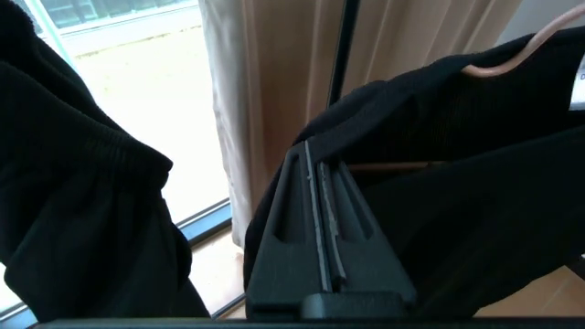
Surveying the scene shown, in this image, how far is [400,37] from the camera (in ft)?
2.491

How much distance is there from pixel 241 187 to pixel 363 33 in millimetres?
488

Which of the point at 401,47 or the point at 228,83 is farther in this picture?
the point at 401,47

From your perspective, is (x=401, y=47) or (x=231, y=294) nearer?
(x=401, y=47)

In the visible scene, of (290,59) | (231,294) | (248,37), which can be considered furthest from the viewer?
(231,294)

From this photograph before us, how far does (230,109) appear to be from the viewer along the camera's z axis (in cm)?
56.0

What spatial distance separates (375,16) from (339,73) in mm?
369

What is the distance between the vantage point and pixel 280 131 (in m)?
0.768

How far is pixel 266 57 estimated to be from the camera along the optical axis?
59.0 centimetres

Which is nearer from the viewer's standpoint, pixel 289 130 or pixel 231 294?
pixel 289 130

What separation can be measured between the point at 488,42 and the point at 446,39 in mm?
356

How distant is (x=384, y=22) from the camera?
69.8 cm

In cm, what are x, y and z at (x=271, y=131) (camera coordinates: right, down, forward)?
(-4.4, -8.8, 75.2)

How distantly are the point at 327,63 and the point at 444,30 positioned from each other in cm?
38.4

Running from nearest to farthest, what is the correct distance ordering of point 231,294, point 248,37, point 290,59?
point 248,37 < point 290,59 < point 231,294

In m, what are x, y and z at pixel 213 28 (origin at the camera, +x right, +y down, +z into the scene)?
(-0.120, -0.217, 0.463)

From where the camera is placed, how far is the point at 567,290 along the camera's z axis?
117.5cm

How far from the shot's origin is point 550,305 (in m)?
1.138

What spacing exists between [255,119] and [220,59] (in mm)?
148

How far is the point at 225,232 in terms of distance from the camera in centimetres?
130.1

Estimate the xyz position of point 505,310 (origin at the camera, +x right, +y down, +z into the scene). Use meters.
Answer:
(0.841, 0.561, 1.122)

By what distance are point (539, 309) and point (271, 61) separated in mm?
1379

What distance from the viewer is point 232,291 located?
1.134 meters
